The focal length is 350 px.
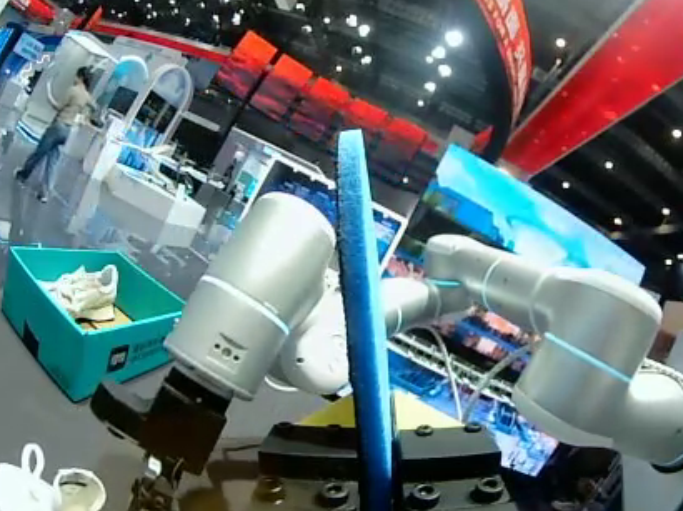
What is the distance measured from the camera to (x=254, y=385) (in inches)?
11.14

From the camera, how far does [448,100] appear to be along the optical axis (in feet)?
18.846

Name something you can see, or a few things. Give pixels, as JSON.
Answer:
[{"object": "insole", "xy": [362, 416]}]

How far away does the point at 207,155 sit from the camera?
19.829ft

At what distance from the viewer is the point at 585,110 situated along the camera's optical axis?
136.80 inches

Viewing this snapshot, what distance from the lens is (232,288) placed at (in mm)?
281

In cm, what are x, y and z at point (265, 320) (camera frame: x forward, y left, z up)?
(28.5, 6.4, -5.3)

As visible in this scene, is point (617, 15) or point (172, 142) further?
point (172, 142)

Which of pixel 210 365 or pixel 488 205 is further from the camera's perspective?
pixel 488 205

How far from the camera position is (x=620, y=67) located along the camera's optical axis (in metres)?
2.556

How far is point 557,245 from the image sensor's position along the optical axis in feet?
6.909

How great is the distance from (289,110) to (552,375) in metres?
6.749

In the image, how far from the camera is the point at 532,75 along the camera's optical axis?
4.435 metres

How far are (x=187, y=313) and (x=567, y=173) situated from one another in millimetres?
7260

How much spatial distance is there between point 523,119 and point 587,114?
171.9 cm

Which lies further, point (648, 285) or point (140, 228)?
point (648, 285)

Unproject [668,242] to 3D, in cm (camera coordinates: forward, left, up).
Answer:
(486.4, -657.5, 33.0)

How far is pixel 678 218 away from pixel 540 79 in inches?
156.47
